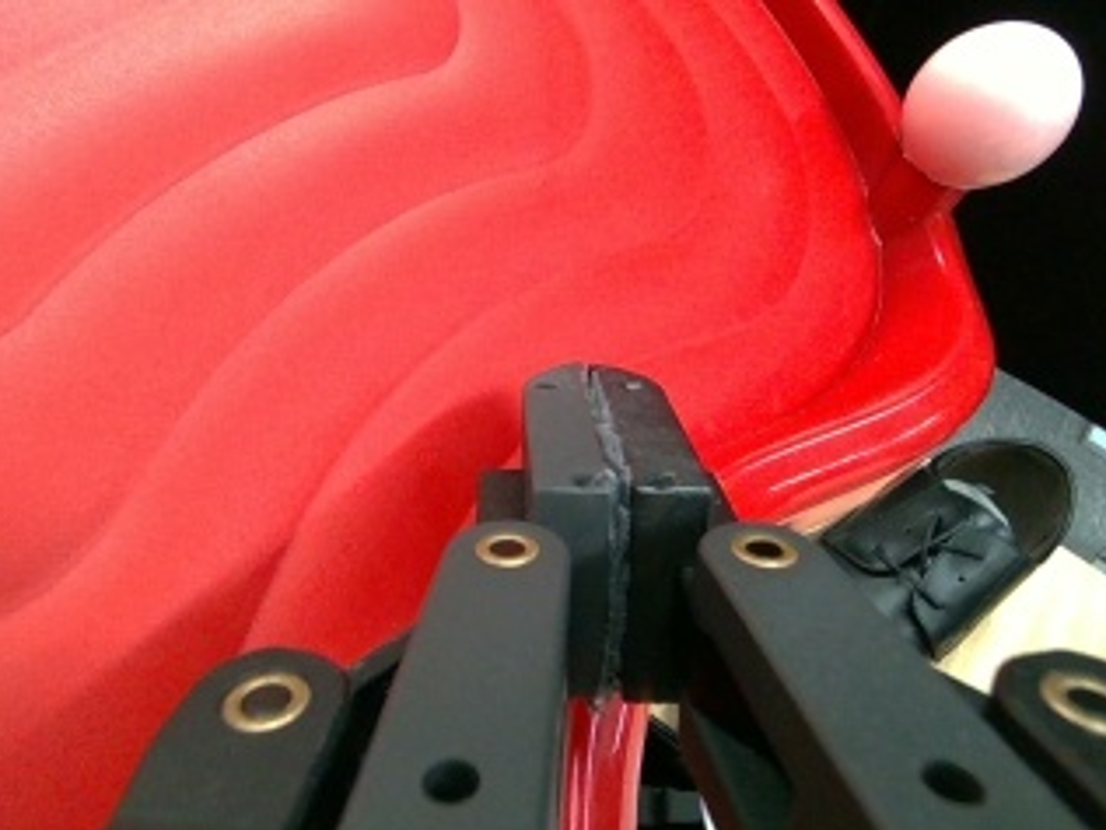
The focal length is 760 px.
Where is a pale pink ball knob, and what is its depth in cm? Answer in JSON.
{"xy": [992, 99], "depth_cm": 14.5}
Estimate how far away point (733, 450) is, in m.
0.126
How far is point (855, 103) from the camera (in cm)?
17.3
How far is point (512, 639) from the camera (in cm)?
6.1
